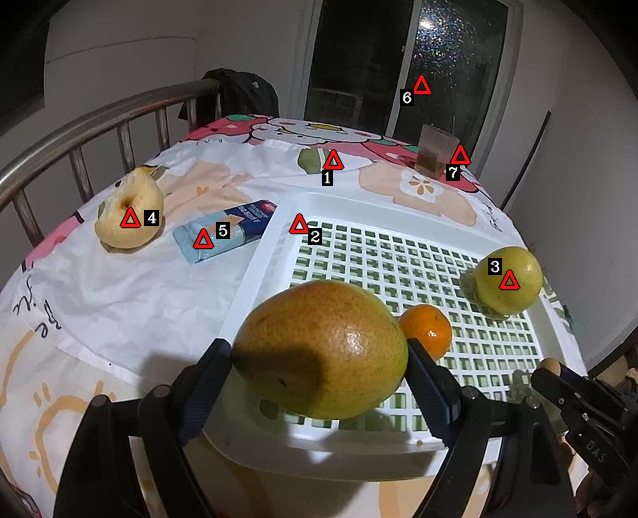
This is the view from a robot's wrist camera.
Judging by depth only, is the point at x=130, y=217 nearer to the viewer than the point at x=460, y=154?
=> yes
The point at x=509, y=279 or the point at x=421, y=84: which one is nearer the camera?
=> point at x=509, y=279
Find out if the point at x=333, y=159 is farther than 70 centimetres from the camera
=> no
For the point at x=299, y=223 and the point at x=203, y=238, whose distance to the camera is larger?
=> point at x=299, y=223
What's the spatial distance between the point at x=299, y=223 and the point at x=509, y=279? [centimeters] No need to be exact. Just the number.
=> 21
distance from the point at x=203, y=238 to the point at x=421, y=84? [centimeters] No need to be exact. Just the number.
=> 198
